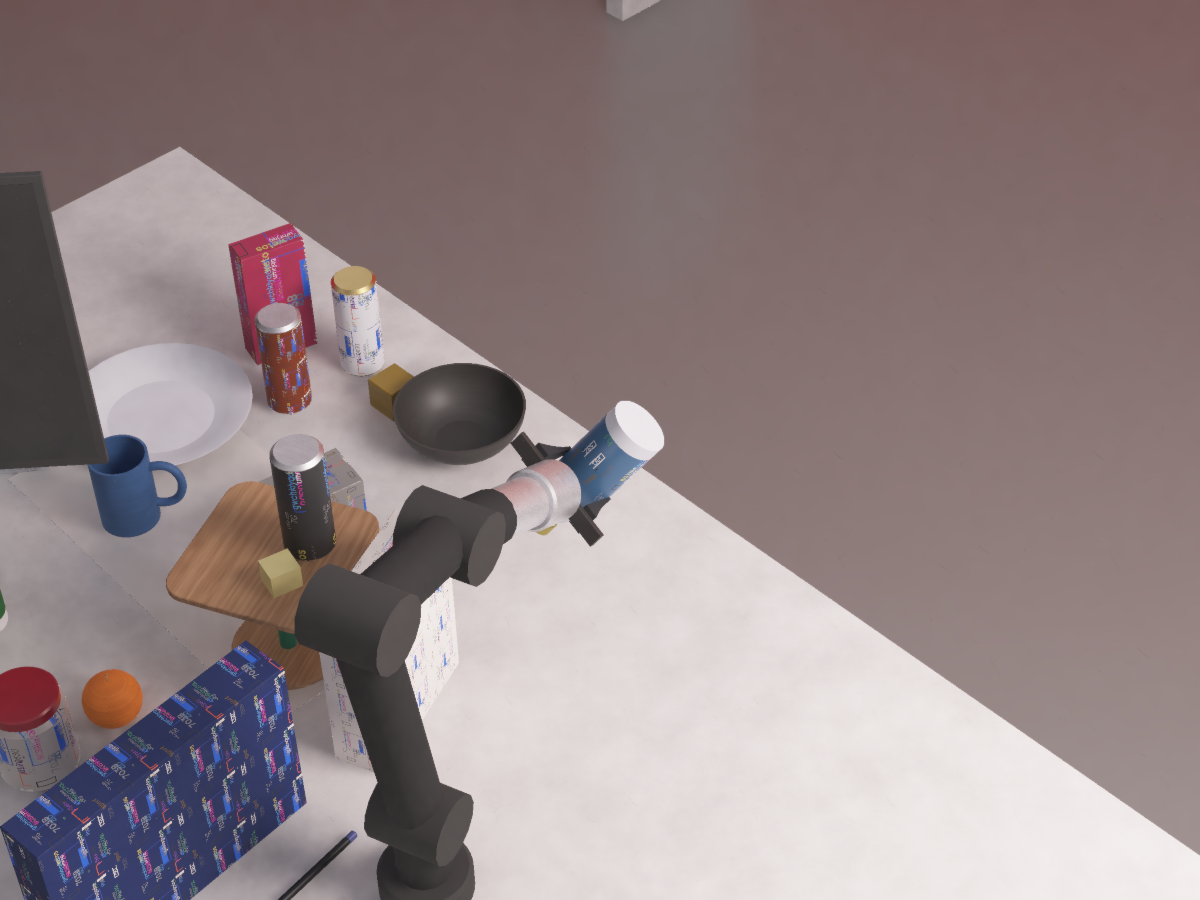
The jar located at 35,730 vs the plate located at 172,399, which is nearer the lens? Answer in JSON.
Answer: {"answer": "jar"}
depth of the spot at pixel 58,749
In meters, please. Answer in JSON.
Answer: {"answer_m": 2.11}
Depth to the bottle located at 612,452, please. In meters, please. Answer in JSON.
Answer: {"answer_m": 2.05}
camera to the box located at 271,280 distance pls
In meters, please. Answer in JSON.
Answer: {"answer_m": 2.53}
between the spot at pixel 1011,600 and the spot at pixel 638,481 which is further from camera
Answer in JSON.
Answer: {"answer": "spot at pixel 1011,600"}
